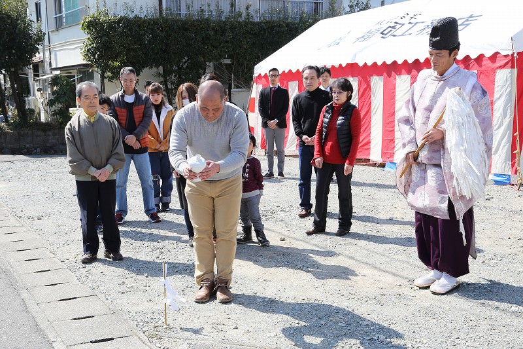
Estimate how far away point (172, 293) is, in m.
3.91
